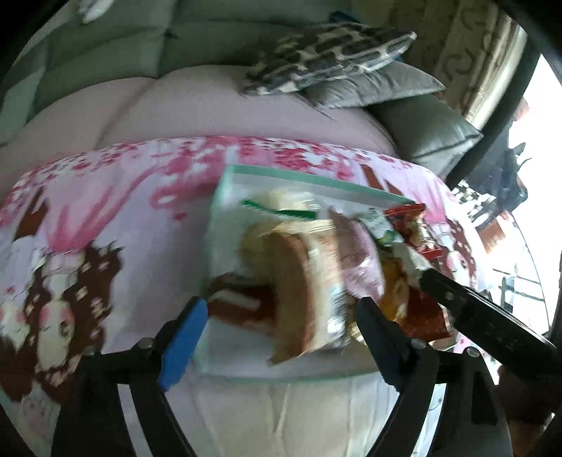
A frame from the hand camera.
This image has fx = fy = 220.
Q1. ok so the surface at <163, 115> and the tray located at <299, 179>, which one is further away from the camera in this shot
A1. The surface at <163, 115>

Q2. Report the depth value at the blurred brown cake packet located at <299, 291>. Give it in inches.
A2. 5.2 inches

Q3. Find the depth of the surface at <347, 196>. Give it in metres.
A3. 0.291 metres

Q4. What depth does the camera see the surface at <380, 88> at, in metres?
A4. 0.403 metres

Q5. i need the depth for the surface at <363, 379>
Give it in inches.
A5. 6.9 inches

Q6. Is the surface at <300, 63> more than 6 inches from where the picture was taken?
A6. Yes

